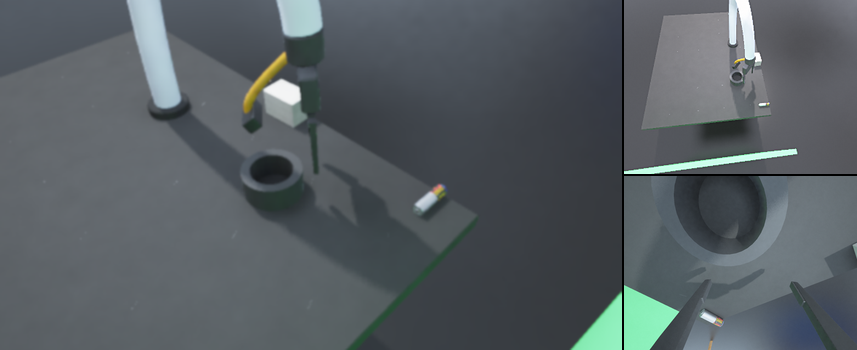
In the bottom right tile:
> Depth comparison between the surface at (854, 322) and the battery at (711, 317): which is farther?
The surface at (854, 322) is more distant.
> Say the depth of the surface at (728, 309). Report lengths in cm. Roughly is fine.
Maybe 26 cm.
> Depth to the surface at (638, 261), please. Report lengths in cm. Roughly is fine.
Its depth is about 18 cm.
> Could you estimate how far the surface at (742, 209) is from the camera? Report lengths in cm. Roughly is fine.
The surface at (742, 209) sits about 12 cm away.
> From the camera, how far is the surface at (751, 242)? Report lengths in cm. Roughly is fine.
Looks like 10 cm.
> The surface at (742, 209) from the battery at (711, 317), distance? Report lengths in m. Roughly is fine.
The distance is about 0.27 m.
